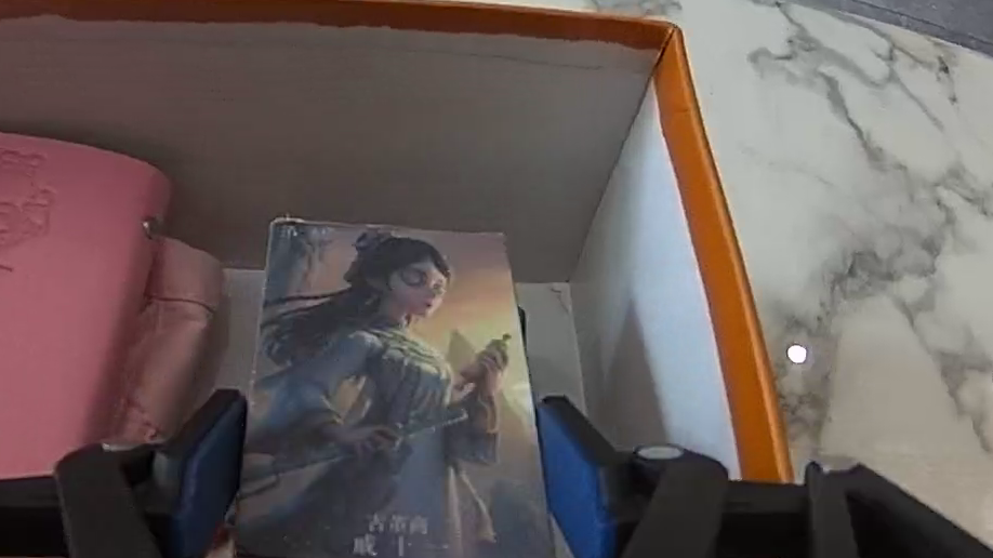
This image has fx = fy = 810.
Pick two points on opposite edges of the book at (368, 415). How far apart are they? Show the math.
Physical size ≈ 4.4 cm
Edge pixels: (247, 411), (533, 421)
Size in the image = √((533 - 247)² + (421 - 411)²) = 286 px
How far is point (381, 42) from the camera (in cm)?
19.0
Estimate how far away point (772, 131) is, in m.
0.32
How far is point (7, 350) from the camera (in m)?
0.19
